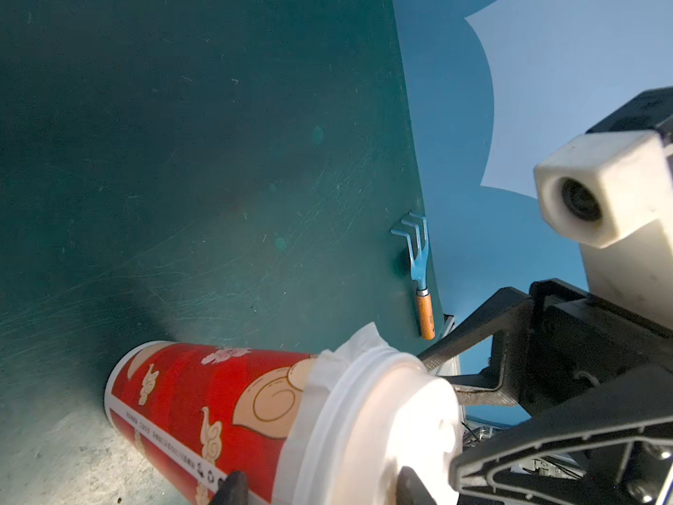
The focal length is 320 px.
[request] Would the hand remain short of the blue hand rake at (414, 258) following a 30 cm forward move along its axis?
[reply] yes
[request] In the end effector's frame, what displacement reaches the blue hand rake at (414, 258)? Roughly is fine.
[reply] right: 6 in, down: 4 in, forward: 15 in
